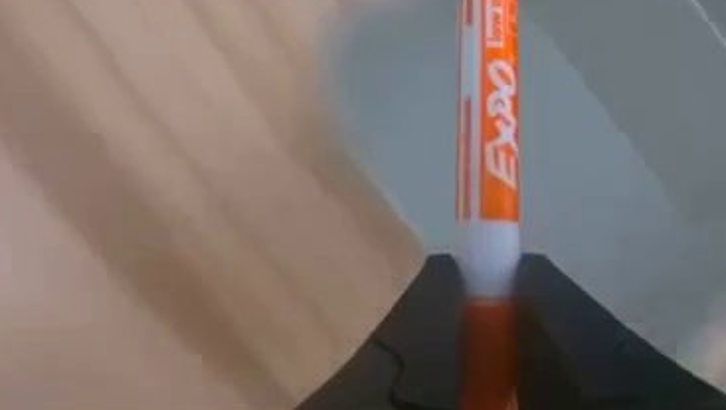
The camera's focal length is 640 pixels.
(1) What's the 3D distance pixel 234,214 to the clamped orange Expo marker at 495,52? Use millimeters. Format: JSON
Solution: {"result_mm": 176}
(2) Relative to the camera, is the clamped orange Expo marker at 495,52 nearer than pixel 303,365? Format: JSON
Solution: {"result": true}
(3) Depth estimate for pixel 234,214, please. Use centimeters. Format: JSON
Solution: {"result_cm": 26.5}
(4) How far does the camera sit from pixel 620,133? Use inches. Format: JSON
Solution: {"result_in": 11.9}
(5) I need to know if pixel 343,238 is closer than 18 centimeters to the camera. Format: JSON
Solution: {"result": false}
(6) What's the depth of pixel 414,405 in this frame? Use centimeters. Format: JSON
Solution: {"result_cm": 6.1}
